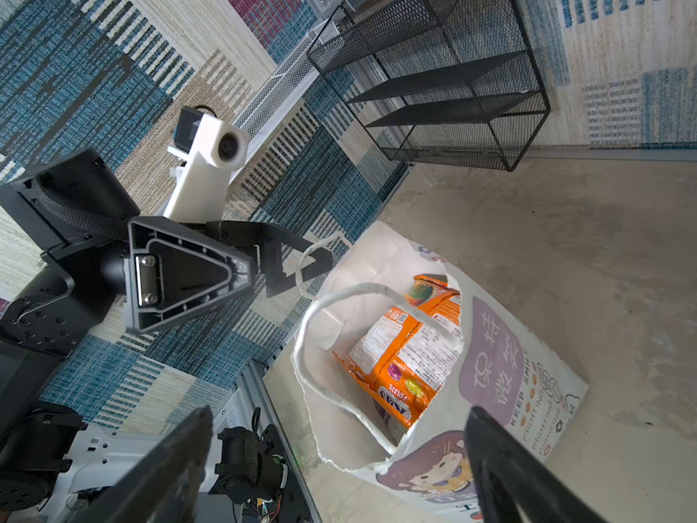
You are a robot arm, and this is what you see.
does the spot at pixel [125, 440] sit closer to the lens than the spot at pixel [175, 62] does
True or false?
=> True
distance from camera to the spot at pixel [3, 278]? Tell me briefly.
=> Depth: 51 cm.
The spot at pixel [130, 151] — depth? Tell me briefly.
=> Depth: 55 cm.
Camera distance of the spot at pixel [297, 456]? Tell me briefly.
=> It's about 56 cm away.
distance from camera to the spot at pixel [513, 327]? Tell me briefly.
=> I'd estimate 25 cm.
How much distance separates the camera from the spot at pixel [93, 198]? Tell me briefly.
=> Somewhere near 22 cm.
